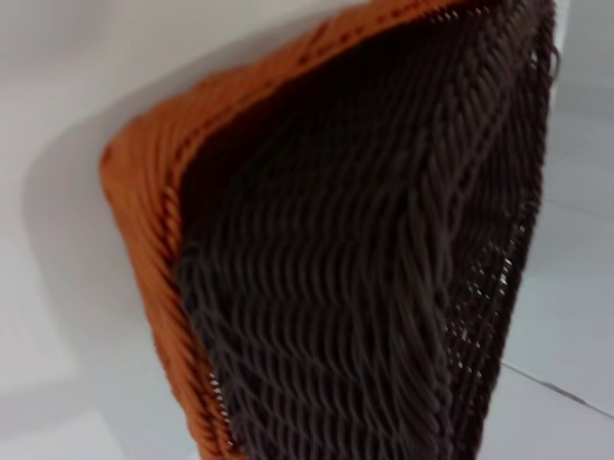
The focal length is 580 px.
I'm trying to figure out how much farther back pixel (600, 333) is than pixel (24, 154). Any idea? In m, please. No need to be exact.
About 0.54 meters.
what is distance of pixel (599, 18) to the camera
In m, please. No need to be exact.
About 0.65 meters.
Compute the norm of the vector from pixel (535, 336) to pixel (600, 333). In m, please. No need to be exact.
About 0.08 meters.
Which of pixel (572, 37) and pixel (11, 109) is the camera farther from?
Pixel (572, 37).
